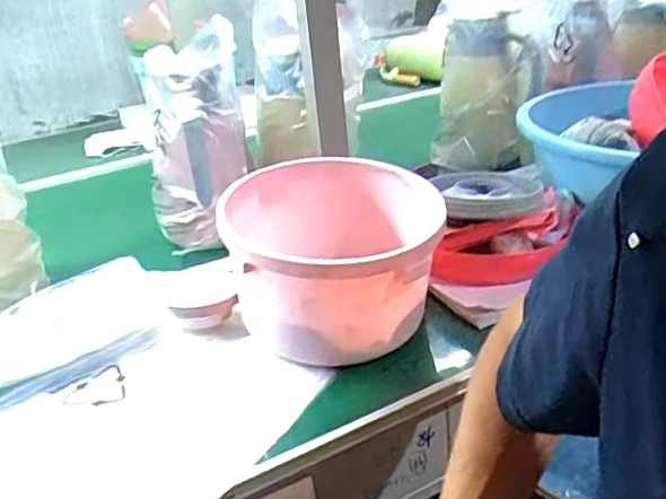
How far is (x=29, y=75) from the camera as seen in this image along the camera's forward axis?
6.372 feet

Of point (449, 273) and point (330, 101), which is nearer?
point (449, 273)

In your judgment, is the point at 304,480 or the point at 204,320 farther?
the point at 204,320

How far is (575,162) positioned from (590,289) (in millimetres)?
532

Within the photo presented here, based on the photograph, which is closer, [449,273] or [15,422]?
[15,422]

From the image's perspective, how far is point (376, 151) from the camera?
4.245ft

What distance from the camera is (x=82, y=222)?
4.161 feet

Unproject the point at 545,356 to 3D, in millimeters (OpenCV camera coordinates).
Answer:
(115, 58, 348)

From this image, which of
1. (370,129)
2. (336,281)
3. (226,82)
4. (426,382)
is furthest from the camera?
(370,129)

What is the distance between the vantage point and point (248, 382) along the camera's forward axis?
723mm

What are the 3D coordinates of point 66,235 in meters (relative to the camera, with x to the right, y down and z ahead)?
(-0.529, -0.028, 1.279)

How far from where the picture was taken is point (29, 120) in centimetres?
218.7

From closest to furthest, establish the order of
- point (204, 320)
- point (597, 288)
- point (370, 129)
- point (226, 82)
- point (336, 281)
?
1. point (597, 288)
2. point (336, 281)
3. point (204, 320)
4. point (226, 82)
5. point (370, 129)

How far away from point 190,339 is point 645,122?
0.610 metres

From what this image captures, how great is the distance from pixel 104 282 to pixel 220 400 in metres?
0.198

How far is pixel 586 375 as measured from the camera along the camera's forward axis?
1.019 ft

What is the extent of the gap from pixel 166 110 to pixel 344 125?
0.236 metres

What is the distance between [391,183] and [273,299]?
19.5 cm

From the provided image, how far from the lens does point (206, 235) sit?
2.840 feet

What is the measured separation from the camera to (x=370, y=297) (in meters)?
0.577

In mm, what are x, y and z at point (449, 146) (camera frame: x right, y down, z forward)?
(195, -172, 1074)

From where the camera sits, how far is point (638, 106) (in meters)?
0.807

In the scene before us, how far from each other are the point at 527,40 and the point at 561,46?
82 millimetres
